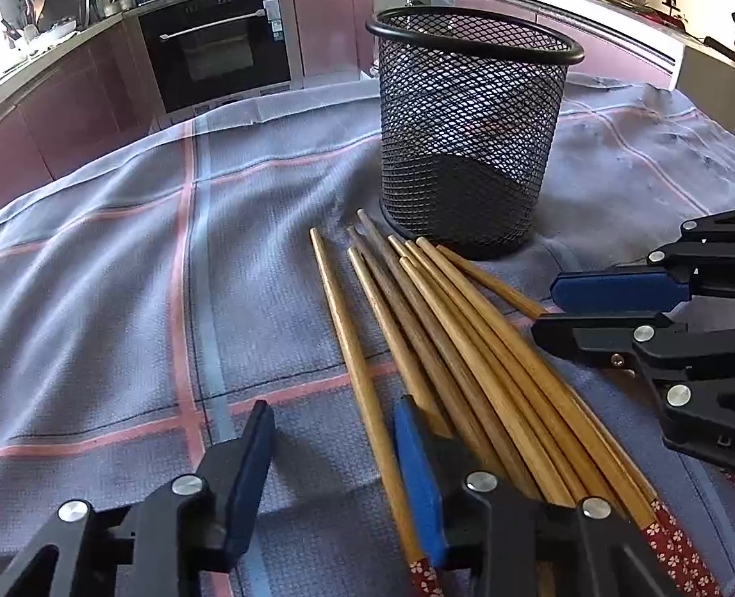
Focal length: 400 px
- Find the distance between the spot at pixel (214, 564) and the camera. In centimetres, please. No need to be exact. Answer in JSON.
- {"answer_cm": 6}
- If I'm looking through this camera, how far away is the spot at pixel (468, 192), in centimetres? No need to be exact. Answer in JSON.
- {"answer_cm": 15}
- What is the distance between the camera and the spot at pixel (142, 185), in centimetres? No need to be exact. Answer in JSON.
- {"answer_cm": 22}
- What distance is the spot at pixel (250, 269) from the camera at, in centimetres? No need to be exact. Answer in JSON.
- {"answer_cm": 17}
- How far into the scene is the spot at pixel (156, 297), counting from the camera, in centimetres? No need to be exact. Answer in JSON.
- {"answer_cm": 16}
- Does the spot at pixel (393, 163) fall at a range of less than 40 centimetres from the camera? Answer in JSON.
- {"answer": true}
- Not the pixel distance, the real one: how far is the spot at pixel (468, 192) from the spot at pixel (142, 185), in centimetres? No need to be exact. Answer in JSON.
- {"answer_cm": 20}
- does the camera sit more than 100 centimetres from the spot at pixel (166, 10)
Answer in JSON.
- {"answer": true}
